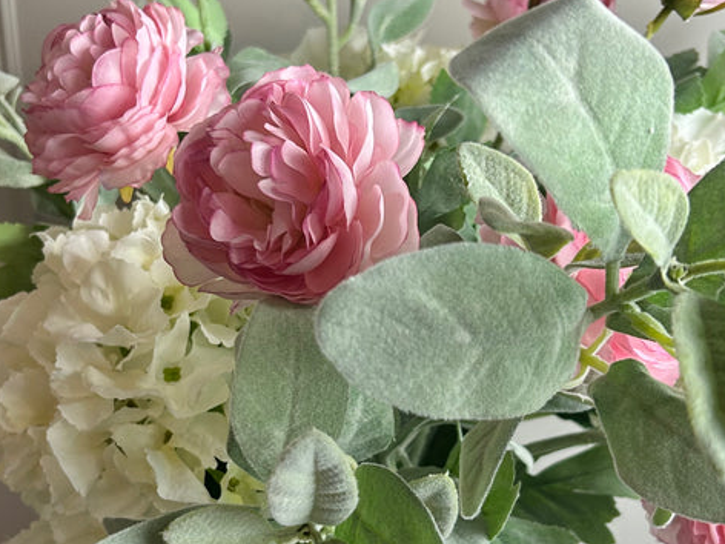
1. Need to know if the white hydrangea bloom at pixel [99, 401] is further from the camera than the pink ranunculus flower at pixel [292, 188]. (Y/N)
Y
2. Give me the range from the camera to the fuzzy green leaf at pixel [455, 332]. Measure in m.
0.431m or so.
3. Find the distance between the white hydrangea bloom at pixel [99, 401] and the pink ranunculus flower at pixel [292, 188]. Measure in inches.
7.0in
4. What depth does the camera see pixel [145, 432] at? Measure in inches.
Roughly 24.5in from the viewpoint.
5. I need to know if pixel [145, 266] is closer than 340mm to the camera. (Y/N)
N
